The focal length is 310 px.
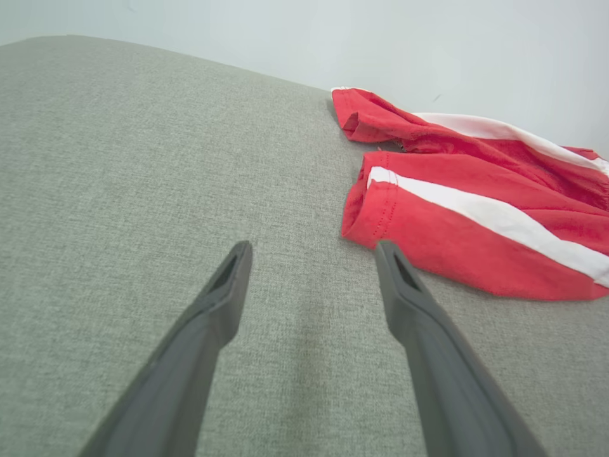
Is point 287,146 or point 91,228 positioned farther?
point 287,146

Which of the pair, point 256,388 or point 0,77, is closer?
point 256,388

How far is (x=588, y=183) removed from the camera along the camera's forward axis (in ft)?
0.84

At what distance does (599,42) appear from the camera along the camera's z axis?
51.9 centimetres

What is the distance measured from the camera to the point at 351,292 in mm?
168

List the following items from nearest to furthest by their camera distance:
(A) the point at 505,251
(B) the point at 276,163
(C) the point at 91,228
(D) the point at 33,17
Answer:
(C) the point at 91,228
(A) the point at 505,251
(B) the point at 276,163
(D) the point at 33,17

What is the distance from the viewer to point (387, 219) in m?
0.18

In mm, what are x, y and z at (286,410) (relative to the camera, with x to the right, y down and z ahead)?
(-8, 75, 128)

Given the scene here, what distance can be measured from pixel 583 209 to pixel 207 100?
12.82 inches

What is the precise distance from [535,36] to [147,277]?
71.0 cm

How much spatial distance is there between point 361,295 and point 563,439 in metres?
0.12

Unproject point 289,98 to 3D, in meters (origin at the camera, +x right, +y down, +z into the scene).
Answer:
(-0.016, -0.139, 0.327)

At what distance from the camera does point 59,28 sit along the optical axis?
19.36 inches

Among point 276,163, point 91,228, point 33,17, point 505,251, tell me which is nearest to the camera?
point 91,228

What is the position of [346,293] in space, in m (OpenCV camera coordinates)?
(0.022, 0.035, 0.167)

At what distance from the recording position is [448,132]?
253 mm

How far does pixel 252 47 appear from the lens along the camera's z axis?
20.66 inches

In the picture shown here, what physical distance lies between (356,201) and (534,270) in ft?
0.40

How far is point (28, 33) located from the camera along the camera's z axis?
0.49 m

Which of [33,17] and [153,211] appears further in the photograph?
[33,17]

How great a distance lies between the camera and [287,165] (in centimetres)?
22.6

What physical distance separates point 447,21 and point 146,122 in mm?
530

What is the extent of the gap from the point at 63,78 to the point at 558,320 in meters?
0.41
